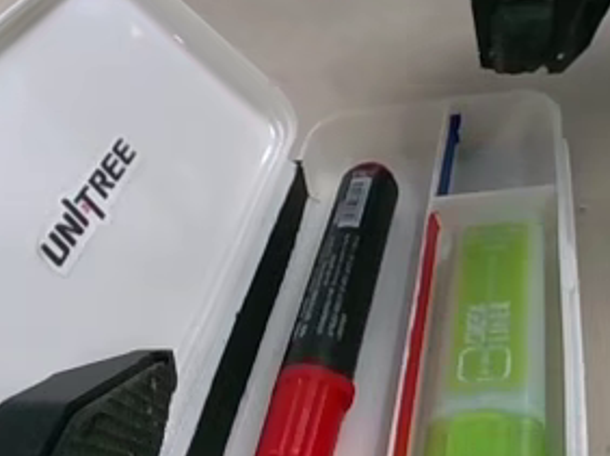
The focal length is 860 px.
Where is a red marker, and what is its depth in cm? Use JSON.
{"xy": [325, 336], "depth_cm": 21.2}
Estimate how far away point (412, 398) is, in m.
0.201
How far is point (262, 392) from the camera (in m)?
0.211
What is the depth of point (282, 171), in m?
0.265
